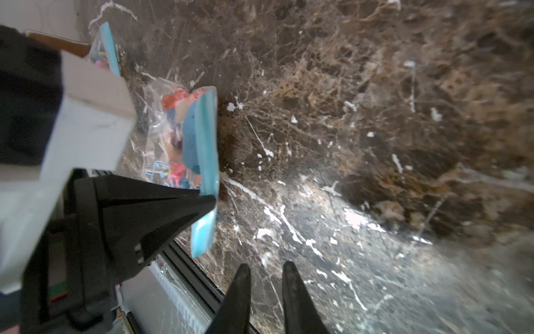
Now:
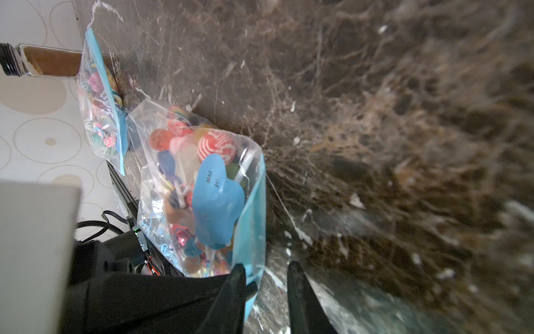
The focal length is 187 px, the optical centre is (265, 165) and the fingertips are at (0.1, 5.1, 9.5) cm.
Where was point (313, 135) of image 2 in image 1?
[273, 87]
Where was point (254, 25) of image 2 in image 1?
[242, 28]
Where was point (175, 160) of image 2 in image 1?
[176, 114]
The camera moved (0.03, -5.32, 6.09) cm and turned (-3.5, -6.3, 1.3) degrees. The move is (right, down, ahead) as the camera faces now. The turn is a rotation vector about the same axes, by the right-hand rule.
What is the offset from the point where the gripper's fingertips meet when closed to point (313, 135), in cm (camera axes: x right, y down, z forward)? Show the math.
In image 1: (273, 87)
Lens distortion: small, but non-square pixels can throw off triangulation
Depth ≈ 7.8 cm
Right of the camera = (x − centre x) × depth ÷ focal length = (313 − 265) × 7.8 ÷ 187 = 2.0 cm
Down from the camera = (y − centre y) × depth ÷ focal length = (135 − 165) × 7.8 ÷ 187 = -1.3 cm
From the fingertips = (right, down, depth) − fingertips = (2.0, -1.3, 7.8) − (0.1, 5.1, 9.5) = (1.9, -6.4, -1.7) cm
If I closed now, would that point be between the fingertips? no
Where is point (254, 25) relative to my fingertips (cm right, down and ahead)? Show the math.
In image 1: (242, 28)
Lens distortion: small, but non-square pixels can throw off triangulation
Depth ≈ 8.5 cm
Right of the camera ≈ -0.5 cm
Down from the camera ≈ -5.9 cm
From the fingertips = (right, down, depth) − fingertips = (-0.5, -5.9, 8.5) − (0.1, 5.1, 9.5) = (-0.6, -11.0, -1.0) cm
If I closed now, would that point be between the fingertips? no
